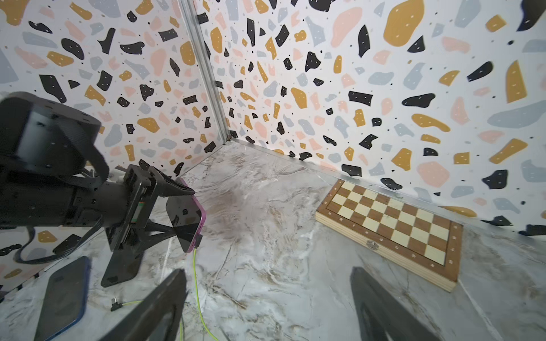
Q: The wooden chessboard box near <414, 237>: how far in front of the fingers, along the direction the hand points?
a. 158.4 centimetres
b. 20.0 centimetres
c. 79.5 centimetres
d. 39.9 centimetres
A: b
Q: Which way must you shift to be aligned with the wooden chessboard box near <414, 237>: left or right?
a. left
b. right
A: b
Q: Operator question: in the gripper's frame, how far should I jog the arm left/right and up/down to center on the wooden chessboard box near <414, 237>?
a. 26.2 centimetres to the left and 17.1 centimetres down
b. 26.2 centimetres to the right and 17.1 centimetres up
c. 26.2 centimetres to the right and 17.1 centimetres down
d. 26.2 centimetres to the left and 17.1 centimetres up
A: c
